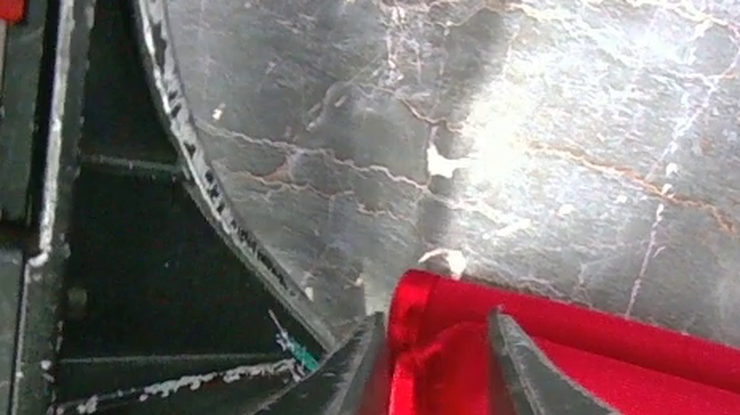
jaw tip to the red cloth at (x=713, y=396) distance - 6.1 cm
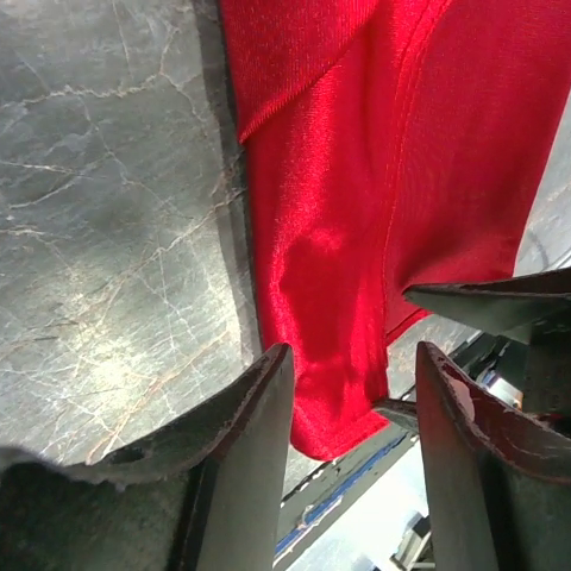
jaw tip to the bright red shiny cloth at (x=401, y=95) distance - 8.4 cm
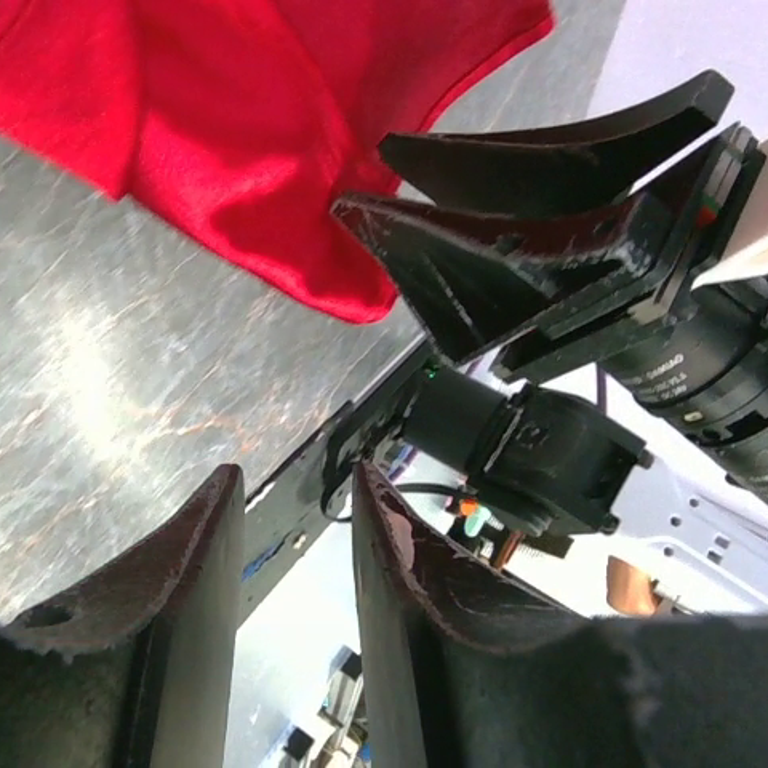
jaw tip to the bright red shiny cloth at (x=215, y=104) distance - 10.5 cm
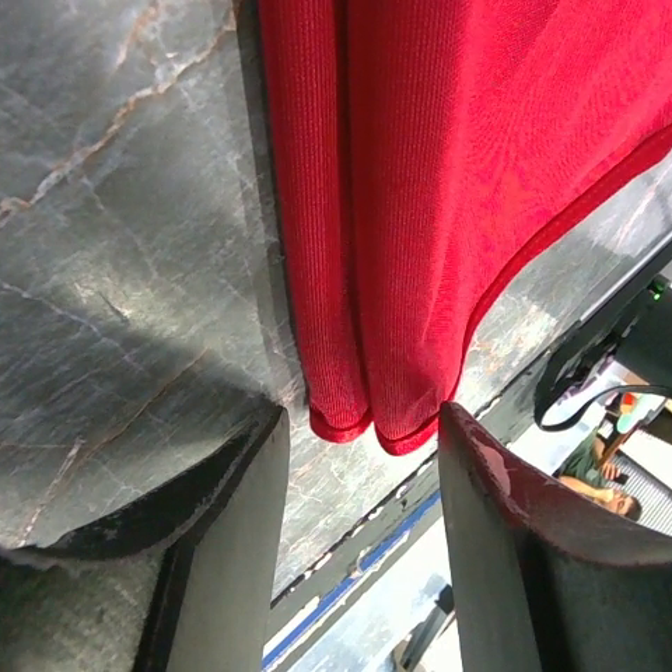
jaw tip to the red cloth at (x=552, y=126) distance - 9.2 cm
